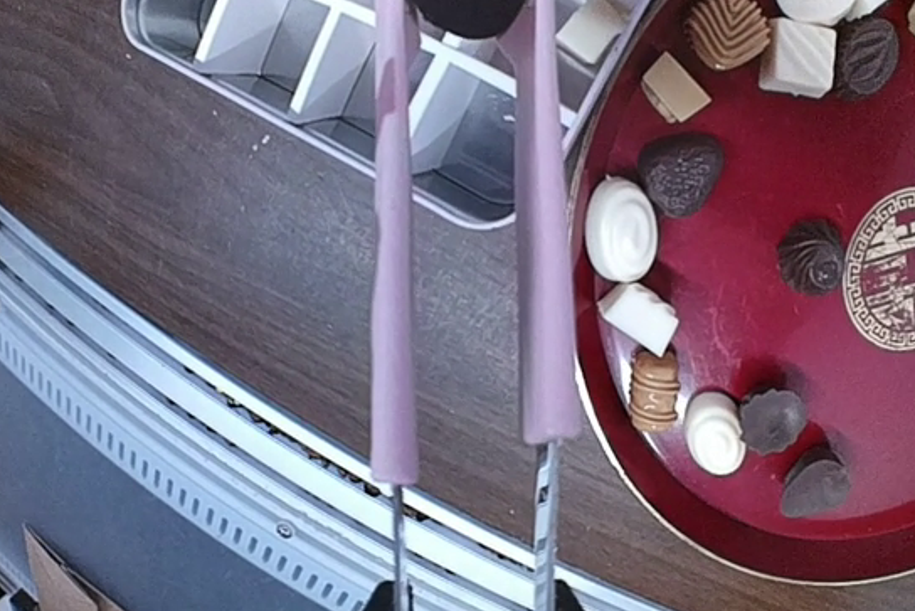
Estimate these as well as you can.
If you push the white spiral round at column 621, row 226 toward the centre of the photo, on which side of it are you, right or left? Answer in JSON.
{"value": "right"}
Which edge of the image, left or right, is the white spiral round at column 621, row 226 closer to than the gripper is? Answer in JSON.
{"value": "right"}
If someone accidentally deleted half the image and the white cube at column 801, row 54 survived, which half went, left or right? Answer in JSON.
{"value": "left"}
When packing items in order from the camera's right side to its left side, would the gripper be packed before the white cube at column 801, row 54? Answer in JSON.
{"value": "no"}
